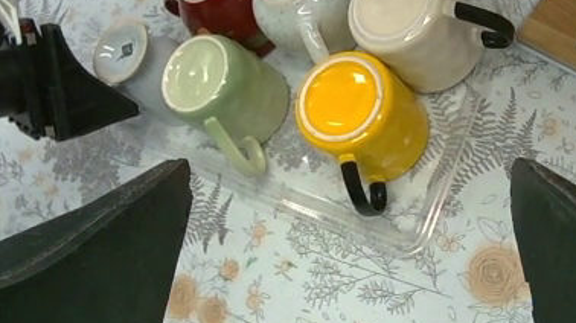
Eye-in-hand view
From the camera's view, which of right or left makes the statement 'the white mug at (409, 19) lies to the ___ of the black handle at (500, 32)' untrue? Right.
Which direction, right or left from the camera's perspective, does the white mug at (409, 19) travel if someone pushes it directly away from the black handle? Left.
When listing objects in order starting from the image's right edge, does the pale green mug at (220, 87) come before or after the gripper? After.
